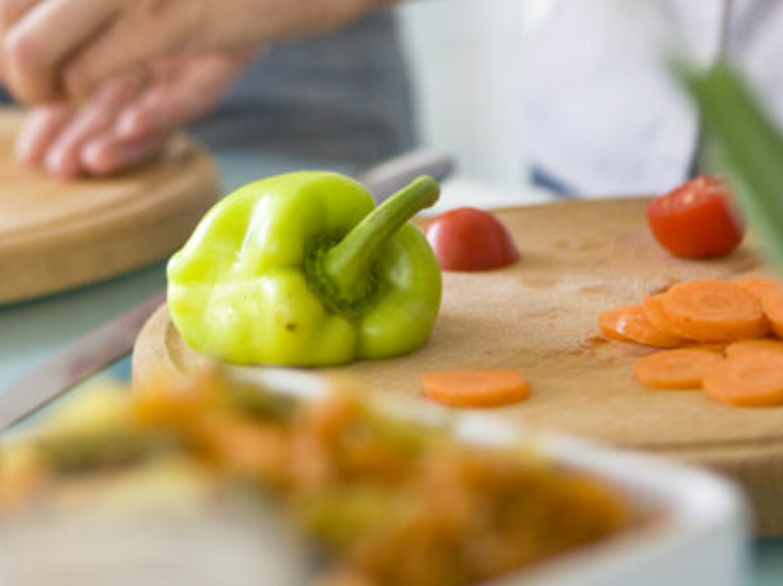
**Question:** need width of the green bell pepper at (308, 273)
Roughly is fine. Reply in plain English.
**Answer:** Best guess: 0.08 m.

**Question:** I need the actual distance from the wooden cutting board at (601, 384) to the knife at (136, 316), not the on-screen one. Roughly is fine. Reply in plain English.
**Answer:** About 0.18 m apart.

